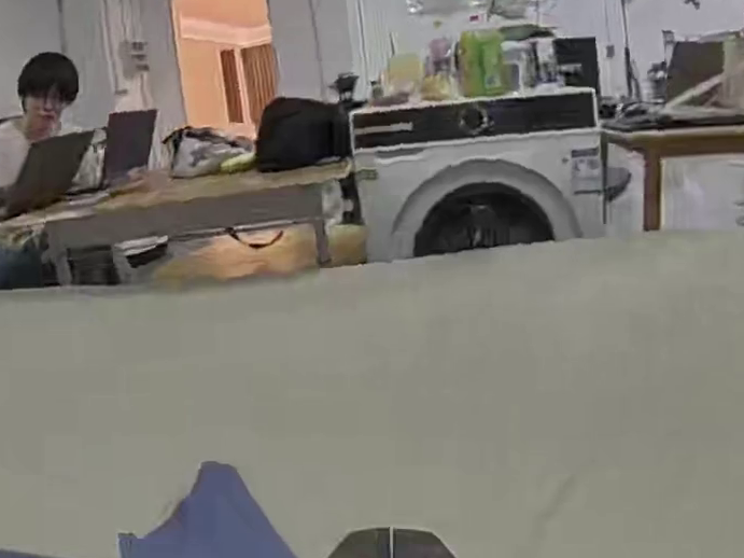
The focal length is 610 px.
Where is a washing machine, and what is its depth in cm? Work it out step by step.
Location: (478, 173)
Edges: (356, 185), (603, 160)
Size in the image = sqrt((603 - 356)**2 + (185 - 160)**2) = 248 px
Physical size ~ 59.0 cm
Depth = focal length * physical size / size in the image = 610 * 59.0 / 248 = 145.1 cm
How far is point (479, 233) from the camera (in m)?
1.49
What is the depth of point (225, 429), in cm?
58.4
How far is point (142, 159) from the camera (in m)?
1.80
